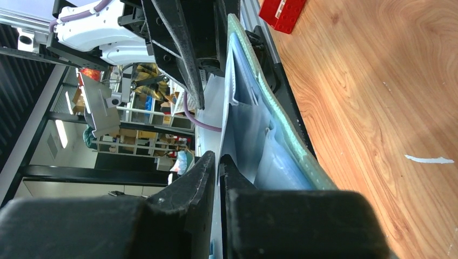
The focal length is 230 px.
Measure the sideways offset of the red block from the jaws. Close to 10.1 centimetres to the right.
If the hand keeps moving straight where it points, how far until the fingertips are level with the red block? The red block is 30.3 centimetres ahead.
